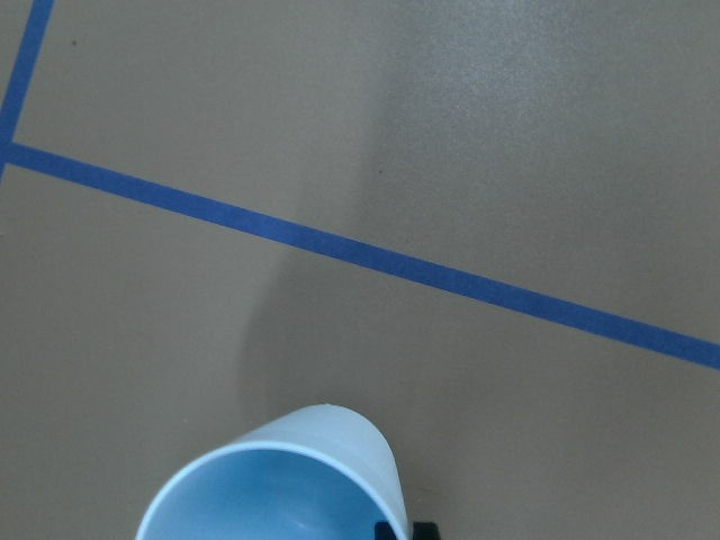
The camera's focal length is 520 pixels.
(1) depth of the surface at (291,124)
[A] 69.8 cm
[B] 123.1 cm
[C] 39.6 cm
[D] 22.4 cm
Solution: [D] 22.4 cm
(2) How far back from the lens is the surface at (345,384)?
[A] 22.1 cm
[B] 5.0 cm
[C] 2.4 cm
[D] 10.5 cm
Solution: [A] 22.1 cm
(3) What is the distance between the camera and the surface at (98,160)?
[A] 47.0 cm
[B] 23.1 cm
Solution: [B] 23.1 cm
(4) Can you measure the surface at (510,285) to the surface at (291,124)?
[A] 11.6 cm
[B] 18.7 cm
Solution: [A] 11.6 cm
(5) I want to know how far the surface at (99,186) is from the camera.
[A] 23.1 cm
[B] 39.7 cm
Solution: [A] 23.1 cm
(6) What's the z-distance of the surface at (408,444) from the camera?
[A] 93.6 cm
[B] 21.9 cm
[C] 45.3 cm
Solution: [B] 21.9 cm
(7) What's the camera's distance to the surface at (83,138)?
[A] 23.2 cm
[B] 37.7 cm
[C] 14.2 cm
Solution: [A] 23.2 cm
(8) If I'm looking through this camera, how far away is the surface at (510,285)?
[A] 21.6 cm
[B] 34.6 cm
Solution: [A] 21.6 cm
